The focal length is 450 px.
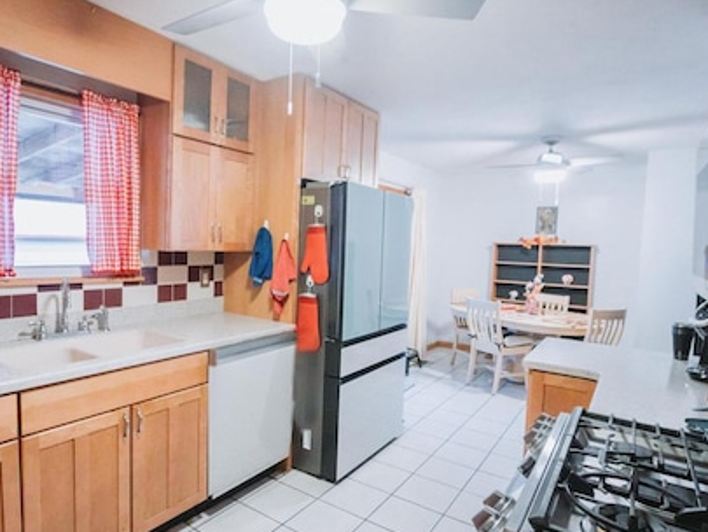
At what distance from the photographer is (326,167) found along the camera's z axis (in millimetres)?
2830

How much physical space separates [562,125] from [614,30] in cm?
163

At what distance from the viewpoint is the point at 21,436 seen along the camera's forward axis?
54.4 inches

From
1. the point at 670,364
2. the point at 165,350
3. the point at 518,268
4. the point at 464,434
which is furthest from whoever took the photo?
the point at 518,268

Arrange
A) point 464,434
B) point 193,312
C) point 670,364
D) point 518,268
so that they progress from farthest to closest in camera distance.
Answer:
point 518,268, point 464,434, point 193,312, point 670,364

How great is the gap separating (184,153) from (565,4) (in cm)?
181

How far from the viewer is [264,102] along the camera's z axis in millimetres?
2702

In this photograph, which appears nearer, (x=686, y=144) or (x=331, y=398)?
(x=331, y=398)

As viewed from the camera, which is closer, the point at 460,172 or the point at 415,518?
the point at 415,518

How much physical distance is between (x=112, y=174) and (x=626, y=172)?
5173 mm

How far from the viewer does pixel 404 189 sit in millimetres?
5167

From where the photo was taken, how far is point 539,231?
5.62 meters

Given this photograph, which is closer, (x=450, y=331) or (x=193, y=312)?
(x=193, y=312)

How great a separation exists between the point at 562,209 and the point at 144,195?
188 inches

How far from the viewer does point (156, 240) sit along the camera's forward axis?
7.44 ft

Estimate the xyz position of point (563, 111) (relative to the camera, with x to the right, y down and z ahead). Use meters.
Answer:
(1.45, -1.09, 3.35)

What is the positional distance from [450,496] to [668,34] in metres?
2.48

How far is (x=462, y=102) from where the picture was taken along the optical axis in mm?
3164

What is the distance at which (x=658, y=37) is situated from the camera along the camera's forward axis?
221cm

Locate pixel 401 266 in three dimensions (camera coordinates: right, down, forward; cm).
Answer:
(30, 1, 310)

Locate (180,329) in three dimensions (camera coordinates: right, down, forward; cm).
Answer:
(-92, 34, 228)

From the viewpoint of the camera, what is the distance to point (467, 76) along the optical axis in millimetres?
2671

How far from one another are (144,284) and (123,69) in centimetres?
110
